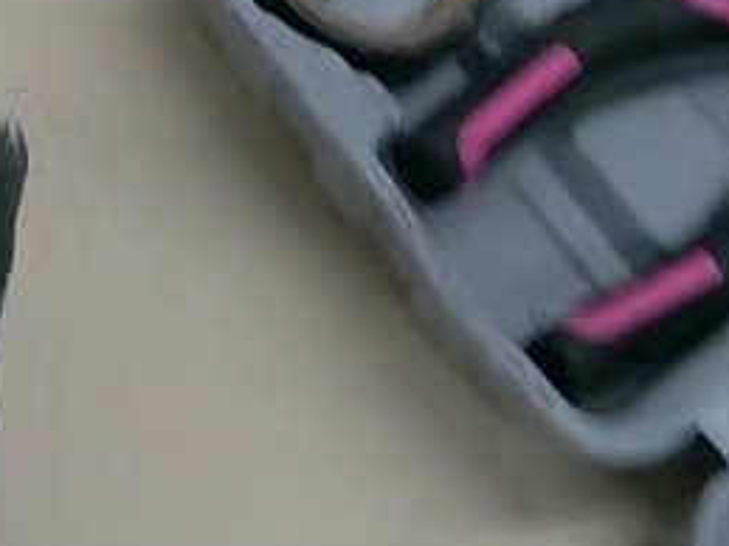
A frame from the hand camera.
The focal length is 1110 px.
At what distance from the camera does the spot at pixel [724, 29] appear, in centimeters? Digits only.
18.9
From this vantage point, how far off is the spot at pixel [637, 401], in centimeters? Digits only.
16.6
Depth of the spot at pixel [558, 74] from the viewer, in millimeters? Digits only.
179
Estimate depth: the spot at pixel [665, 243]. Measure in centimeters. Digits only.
17.3
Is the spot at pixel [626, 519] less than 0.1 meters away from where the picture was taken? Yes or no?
no
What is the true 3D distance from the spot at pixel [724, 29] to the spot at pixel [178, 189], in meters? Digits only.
0.098
